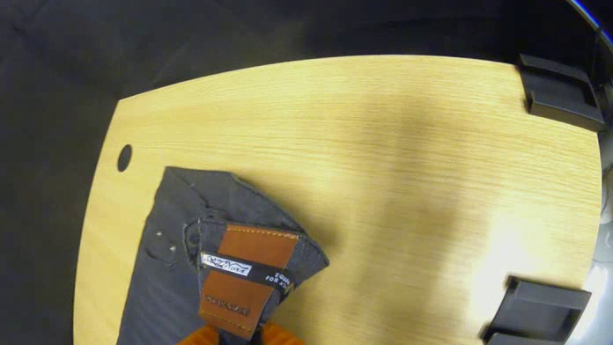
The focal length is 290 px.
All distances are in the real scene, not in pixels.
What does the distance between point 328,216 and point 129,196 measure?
0.330 m

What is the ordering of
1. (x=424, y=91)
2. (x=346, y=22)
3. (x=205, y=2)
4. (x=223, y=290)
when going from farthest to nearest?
(x=346, y=22) → (x=205, y=2) → (x=424, y=91) → (x=223, y=290)

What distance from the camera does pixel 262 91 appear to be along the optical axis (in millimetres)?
317

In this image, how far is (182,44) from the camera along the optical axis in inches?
22.69

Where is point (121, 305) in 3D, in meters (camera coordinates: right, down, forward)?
(-0.274, 0.233, 0.320)

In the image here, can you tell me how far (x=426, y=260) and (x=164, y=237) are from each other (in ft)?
0.935

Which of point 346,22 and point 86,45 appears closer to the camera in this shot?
point 86,45

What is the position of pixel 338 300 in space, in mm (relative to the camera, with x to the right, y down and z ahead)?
(31, 115, 208)

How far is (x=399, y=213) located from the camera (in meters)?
0.210

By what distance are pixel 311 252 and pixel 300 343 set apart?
54mm

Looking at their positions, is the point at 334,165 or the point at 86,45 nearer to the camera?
the point at 334,165

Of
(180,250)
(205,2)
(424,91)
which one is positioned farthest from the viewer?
(205,2)

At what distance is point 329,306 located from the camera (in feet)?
0.685

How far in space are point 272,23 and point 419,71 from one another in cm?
56.8

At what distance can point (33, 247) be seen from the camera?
0.343 metres

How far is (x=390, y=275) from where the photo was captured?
0.648 feet

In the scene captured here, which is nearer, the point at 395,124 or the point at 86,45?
the point at 395,124

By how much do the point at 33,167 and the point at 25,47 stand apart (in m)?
0.287

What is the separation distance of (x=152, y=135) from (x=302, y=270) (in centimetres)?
37.6

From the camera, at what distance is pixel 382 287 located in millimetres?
197

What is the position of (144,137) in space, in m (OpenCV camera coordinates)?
(-0.262, -0.073, 0.410)

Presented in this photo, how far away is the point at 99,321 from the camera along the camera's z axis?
1.113ft

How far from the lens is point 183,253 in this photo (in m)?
0.274
